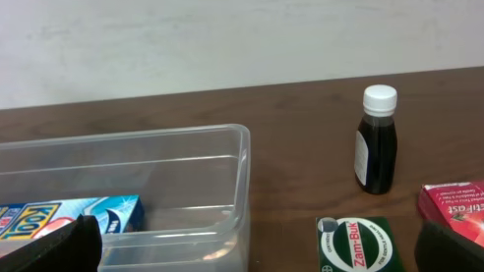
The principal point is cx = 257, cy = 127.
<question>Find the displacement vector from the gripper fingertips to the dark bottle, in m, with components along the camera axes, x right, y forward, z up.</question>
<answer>(0.114, 0.215, 0.016)</answer>
